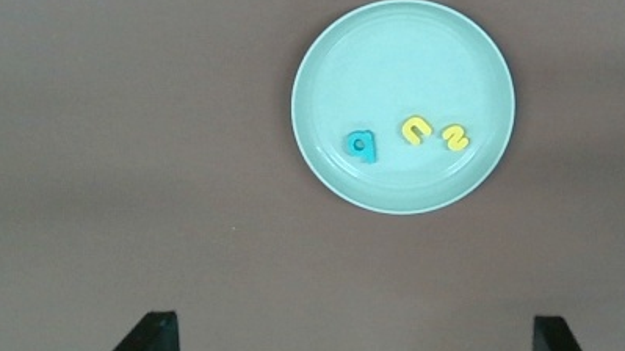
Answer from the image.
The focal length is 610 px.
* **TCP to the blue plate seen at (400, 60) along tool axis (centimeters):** 39.5
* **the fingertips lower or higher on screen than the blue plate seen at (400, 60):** lower
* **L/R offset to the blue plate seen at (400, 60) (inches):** right 0.5
